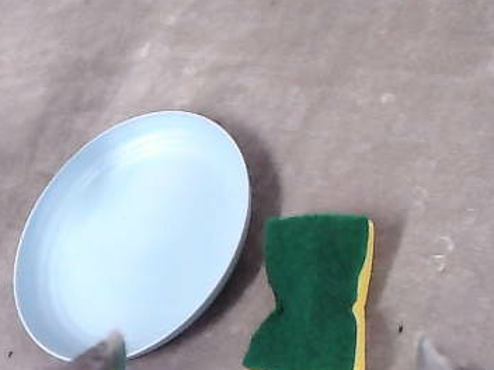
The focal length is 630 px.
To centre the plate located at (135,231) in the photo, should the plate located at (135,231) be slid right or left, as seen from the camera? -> right
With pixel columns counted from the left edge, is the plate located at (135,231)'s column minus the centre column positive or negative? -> negative
